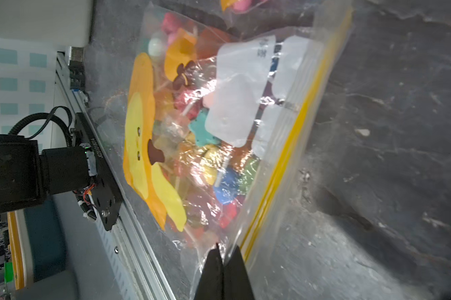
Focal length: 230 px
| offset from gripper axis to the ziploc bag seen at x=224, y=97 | right 1 mm, then up 48 mm |
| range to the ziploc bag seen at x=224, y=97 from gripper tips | 81 mm |
